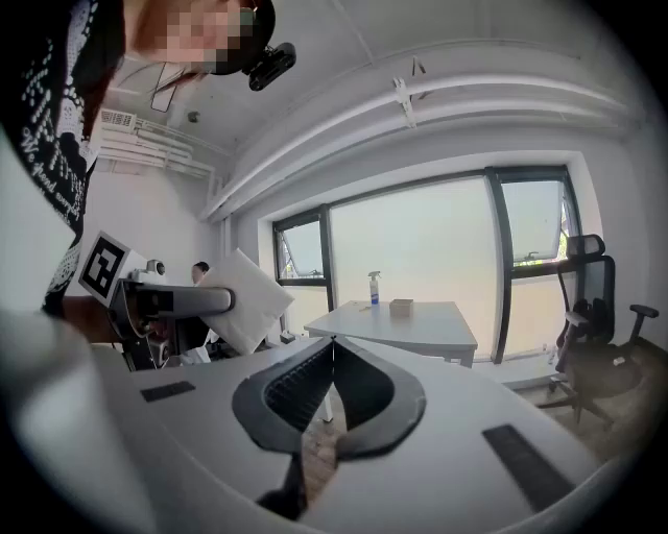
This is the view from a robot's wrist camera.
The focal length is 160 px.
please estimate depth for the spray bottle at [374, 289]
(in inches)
42.5
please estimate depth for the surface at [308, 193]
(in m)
1.504
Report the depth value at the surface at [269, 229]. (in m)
2.130
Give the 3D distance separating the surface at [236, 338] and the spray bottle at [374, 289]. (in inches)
40.1
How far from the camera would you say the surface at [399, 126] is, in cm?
83.8
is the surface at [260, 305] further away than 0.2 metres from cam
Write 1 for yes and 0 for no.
0
